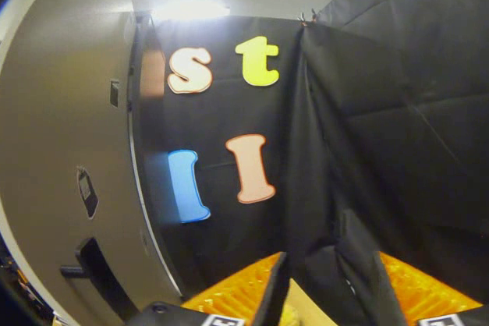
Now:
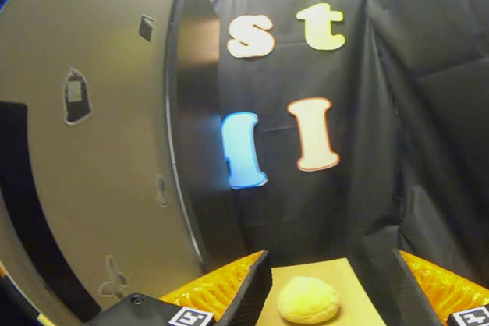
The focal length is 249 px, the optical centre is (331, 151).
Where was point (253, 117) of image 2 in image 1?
[194, 154]
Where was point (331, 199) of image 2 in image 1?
[270, 226]
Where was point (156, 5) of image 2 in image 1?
[120, 62]
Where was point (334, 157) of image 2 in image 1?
[271, 190]
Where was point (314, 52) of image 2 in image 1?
[250, 88]
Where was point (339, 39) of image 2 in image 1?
[274, 75]
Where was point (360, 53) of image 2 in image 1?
[293, 88]
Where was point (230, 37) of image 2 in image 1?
[171, 72]
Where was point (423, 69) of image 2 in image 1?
[352, 109]
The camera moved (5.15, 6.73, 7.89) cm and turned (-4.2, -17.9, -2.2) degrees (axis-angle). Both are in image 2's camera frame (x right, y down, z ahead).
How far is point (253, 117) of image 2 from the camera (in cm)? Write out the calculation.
Same point in image 1: (194, 154)
Lens distortion: too large to triangulate
Depth by eye ≈ 82.3 cm
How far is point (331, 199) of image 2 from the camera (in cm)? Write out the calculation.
Same point in image 1: (270, 226)
Lens distortion: too large to triangulate
Depth by eye ≈ 95.6 cm
